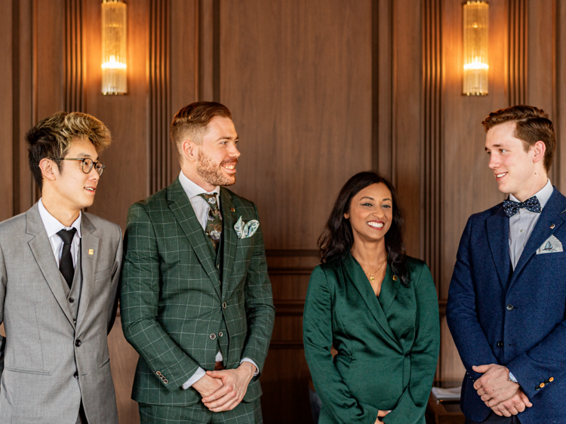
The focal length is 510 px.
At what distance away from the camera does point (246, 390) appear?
2211 mm

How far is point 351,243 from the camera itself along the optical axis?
98.0 inches

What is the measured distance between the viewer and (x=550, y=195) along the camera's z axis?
224 cm

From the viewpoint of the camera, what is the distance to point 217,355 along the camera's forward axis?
86.7 inches

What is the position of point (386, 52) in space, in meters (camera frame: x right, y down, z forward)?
(0.68, -1.06, 3.36)

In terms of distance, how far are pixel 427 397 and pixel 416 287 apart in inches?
18.7

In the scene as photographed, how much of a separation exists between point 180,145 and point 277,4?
1.53 m

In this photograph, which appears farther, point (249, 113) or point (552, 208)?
point (249, 113)

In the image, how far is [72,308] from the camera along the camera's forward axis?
1978 millimetres

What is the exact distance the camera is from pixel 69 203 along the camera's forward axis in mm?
2062

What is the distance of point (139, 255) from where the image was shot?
2150mm

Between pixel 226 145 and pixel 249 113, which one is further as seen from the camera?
pixel 249 113

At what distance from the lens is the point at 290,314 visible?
3.39 meters

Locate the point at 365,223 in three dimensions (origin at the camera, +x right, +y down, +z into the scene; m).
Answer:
(0.39, 0.05, 2.36)

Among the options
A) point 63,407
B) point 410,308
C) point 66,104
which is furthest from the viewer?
point 66,104

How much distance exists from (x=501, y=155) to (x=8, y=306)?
7.05 ft

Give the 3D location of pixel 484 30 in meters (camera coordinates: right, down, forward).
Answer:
(1.30, -1.17, 3.27)

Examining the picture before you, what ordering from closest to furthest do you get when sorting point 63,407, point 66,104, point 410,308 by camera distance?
point 63,407, point 410,308, point 66,104

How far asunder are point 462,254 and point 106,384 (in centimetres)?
169

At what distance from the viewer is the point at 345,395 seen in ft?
7.00

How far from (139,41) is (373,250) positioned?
6.84 ft

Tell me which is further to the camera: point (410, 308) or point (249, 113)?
point (249, 113)

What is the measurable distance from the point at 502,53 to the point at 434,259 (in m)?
1.44
